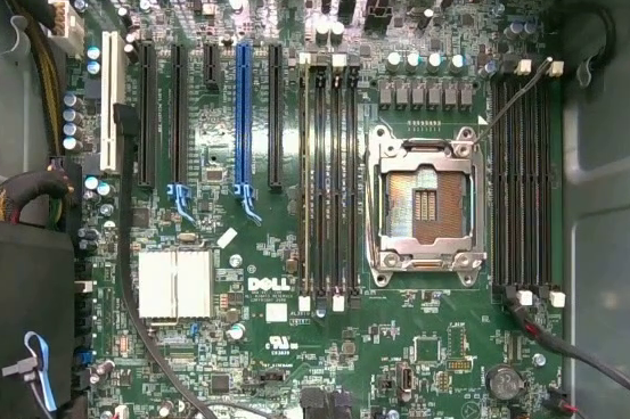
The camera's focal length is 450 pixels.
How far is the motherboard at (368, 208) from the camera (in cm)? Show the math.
Actual size ≈ 31.0 cm
Opposite edges: (83, 213), (560, 206)
Size in the image = √((560 - 83)² + (213 - 206)²) = 477 px
Distance = focal length × actual size / size in the image = 450 × 31.0 / 477 = 29.2 cm
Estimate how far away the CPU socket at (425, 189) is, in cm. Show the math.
Actual size ≈ 8.4 cm
Opposite edges: (425, 139), (425, 270)
Size in the image = 270 - 139 = 131 px
Distance = focal length × actual size / size in the image = 450 × 8.4 / 131 = 28.9 cm
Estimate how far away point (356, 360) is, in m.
0.289
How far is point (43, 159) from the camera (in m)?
0.278
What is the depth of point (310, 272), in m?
0.286
